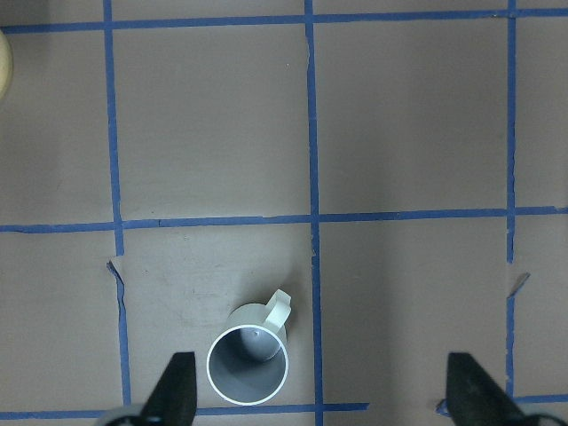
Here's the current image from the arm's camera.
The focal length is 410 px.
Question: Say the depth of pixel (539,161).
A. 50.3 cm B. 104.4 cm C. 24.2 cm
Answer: A

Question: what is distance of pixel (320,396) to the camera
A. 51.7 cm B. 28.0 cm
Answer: A

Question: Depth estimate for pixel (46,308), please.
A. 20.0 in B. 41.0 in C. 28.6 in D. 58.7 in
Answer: A

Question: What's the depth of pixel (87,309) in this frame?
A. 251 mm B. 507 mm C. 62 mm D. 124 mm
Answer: B

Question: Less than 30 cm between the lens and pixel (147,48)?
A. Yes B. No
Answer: B

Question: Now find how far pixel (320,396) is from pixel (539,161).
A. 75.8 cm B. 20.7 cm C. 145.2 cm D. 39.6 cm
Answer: D

